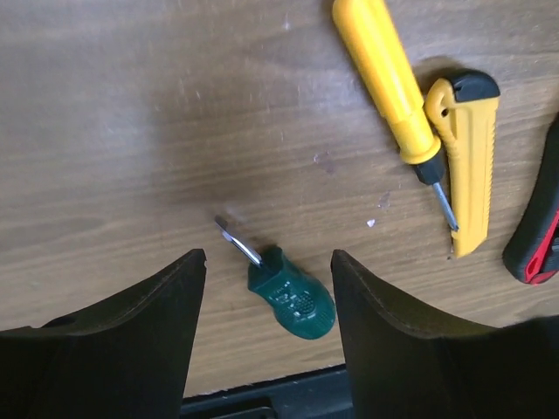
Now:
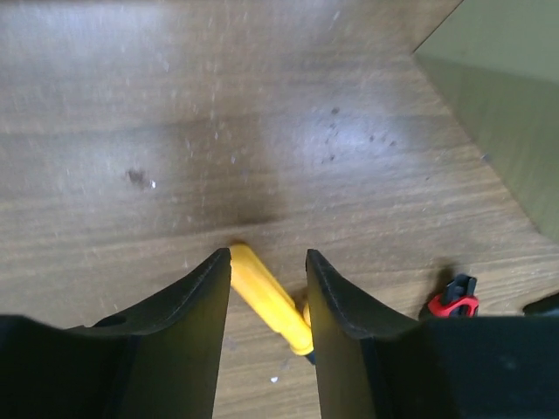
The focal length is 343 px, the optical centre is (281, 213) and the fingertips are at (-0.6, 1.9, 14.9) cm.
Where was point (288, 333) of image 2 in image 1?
[409, 125]
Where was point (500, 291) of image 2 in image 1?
out of view
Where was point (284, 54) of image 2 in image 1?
out of view
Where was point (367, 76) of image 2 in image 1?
out of view
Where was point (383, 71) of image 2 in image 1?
out of view
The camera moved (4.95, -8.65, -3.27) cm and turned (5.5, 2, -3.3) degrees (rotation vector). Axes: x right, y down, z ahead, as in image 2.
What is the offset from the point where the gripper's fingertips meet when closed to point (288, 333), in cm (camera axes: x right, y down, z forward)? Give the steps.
In image 1: (409, 125)
Lens distortion: small
With the camera's turn undone = (409, 125) rotated by (-5.5, -2, 3.3) degrees = (397, 167)
Disparity in y = 167 - 333 = -166 px
Pixels from centre = 167 - 213 = -46 px
Depth = (focal length * move down - pixels from centre * move ahead) / disparity = (343 * (-8.65) - (-46) * (-3.27)) / (-166) = (-2966.95 - 150.42) / (-166) = -3117.37 / (-166) = 18.8 cm
Right of the camera = (x - centre x) * depth / focal length = (288 - 281) * 18.8 / 343 = 0.4 cm
Down from the camera = (y - centre y) * depth / focal length = (333 - 213) * 18.8 / 343 = 6.6 cm
From the fingertips = (right, down, depth) - fingertips = (0.4, 6.6, 18.8) - (-0.6, 1.9, 14.9) = (1.0, 4.7, 3.9) cm
Between the fingers? no
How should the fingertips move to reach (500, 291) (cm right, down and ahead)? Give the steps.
In image 1: out of view, so can't triangulate
Depth ~ 23.1 cm
Right of the camera ~ 14.9 cm
Down from the camera ~ 5.3 cm
From the fingertips = (right, down, depth) - fingertips = (14.9, 5.3, 23.1) - (-0.6, 1.9, 14.9) = (15.5, 3.4, 8.2) cm
Between the fingers? no
